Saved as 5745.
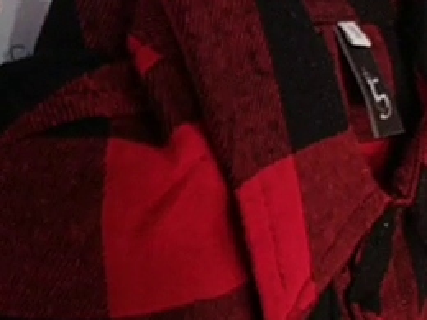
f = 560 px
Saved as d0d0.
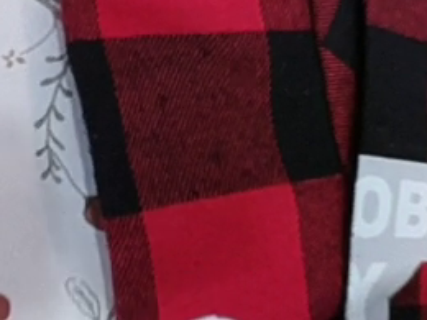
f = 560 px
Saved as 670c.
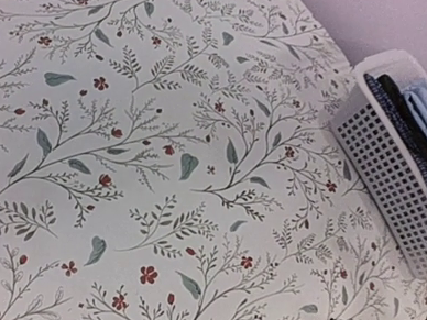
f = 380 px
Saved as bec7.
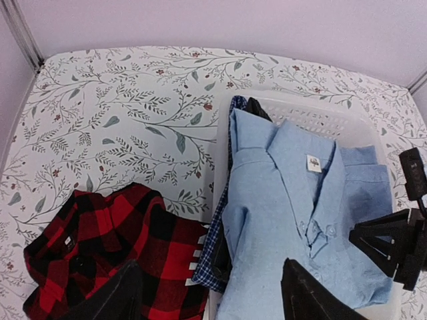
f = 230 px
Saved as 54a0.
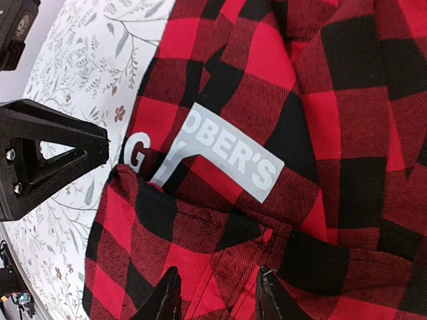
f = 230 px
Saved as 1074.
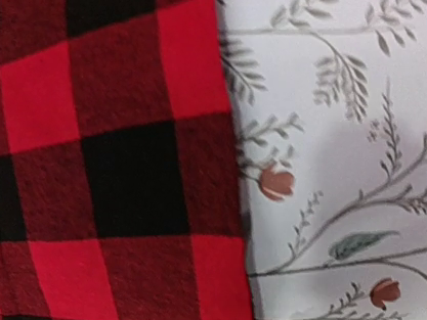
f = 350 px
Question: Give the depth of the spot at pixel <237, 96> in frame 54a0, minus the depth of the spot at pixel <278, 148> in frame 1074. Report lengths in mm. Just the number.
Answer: 28

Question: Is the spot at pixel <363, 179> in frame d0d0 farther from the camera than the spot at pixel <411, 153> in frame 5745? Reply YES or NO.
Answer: NO.

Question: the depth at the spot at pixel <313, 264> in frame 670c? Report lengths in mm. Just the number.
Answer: 407

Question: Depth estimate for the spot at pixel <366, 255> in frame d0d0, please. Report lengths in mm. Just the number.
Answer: 136

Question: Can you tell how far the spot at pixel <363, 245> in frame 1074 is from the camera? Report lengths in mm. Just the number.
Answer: 107

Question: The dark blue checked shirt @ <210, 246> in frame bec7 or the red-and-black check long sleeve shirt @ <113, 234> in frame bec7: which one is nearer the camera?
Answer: dark blue checked shirt

